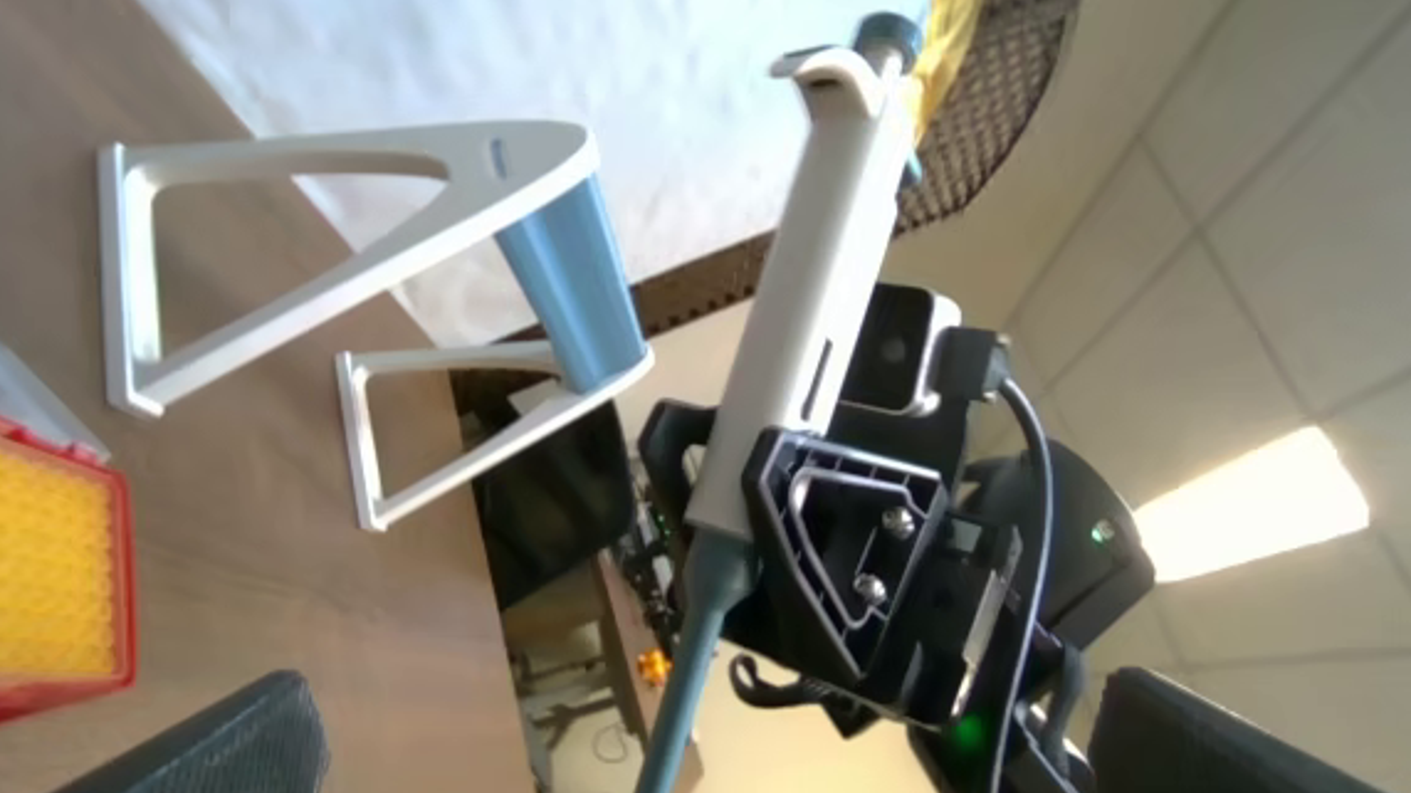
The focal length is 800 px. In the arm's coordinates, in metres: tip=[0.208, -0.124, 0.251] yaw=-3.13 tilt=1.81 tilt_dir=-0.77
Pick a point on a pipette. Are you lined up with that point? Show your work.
Pipette: at (814, 270)
Where the gripper would land if it went straight down: left of the picture
Offset right in the picture: about -0.087 m, after correcting for the viewing angle (in raw pixels, the point is right of the landing spot)
Offset up in the picture: about 0.065 m
Picture right, in the arm's axes = (cos(yaw), sin(yaw)) = (cos(-3.13), sin(-3.13)) = (-1.000, -0.012)
Picture up, in the arm's axes = (-sin(yaw), cos(yaw)) = (0.012, -1.000)
Move = offset right * picture right + offset up * picture up = -0.087 * (-1.000, -0.012) + 0.065 * (0.012, -1.000) = (0.088, -0.064) m
New position = tip + move = (0.208, -0.124) + (0.088, -0.064) = (0.296, -0.188) m
Distance to move = sqrt(0.088^2 + (-0.064)^2) = 0.109 m
Lined up (within 0.02 m)? 0.109 >= 0.02, so no
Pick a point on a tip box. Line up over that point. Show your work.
Tip box: at (1, 557)
Where the gripper would land if it went straight down: left of the picture
Offset right in the picture: about -0.107 m, after correcting for the viewing angle (in raw pixels, the point is right of the landing spot)
Offset up in the picture: about 0.130 m
Picture right, in the arm's axes = (cos(yaw), sin(yaw)) = (cos(-3.13), sin(-3.13)) = (-1.000, -0.012)
Picture up, in the arm's axes = (-sin(yaw), cos(yaw)) = (0.012, -1.000)
Move = offset right * picture right + offset up * picture up = -0.107 * (-1.000, -0.012) + 0.130 * (0.012, -1.000) = (0.109, -0.129) m
New position = tip + move = (0.208, -0.124) + (0.109, -0.129) = (0.317, -0.253) m
Distance to move = sqrt(0.109^2 + (-0.129)^2) = 0.169 m
Lined up already (within 0.02 m)? 0.169 >= 0.02, so no
